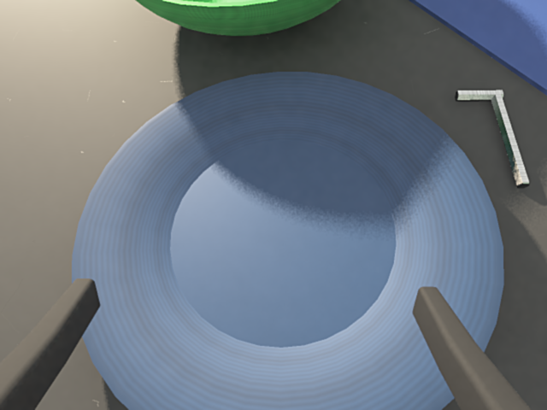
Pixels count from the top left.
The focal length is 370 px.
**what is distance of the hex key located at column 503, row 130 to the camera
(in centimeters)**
20.7 cm

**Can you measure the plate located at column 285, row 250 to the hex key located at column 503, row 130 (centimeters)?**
14.1 cm

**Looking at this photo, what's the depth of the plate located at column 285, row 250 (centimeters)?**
18.2 cm

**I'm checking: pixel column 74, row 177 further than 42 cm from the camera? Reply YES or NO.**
NO

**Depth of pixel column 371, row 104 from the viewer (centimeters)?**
21.0 cm

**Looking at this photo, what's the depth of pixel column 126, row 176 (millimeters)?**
198 mm

